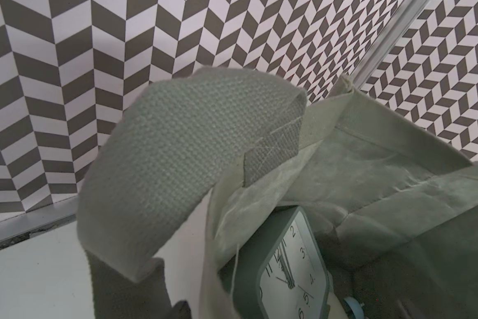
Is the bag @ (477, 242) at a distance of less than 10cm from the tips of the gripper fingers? no
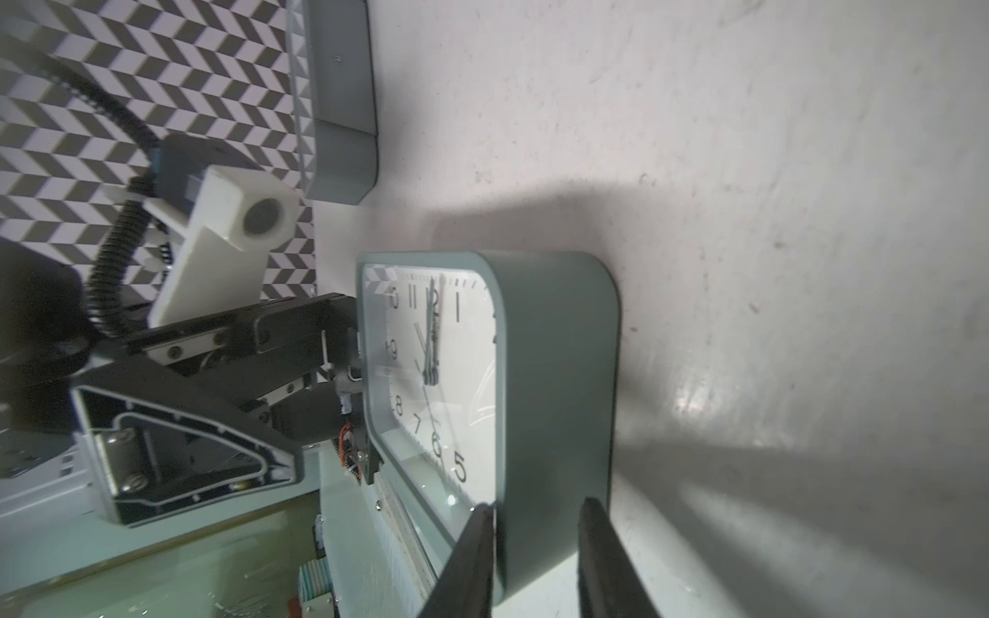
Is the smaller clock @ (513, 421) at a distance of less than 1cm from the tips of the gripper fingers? no
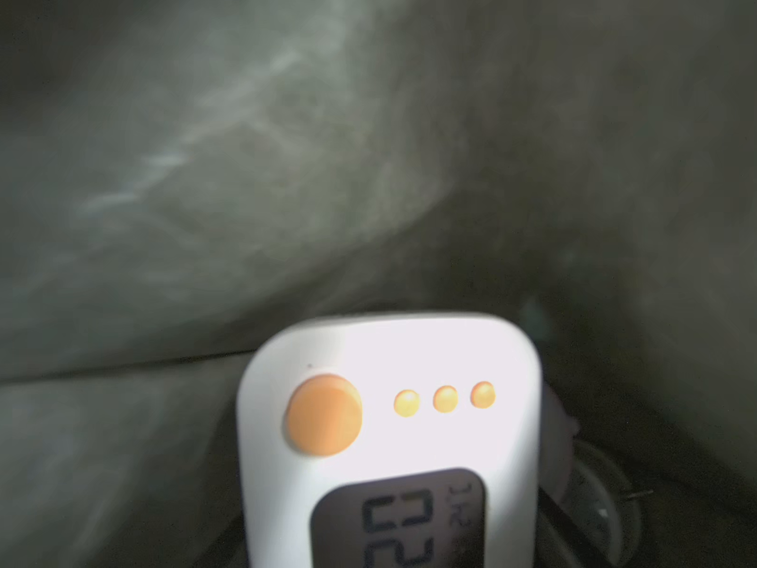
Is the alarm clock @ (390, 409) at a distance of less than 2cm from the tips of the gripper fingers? no
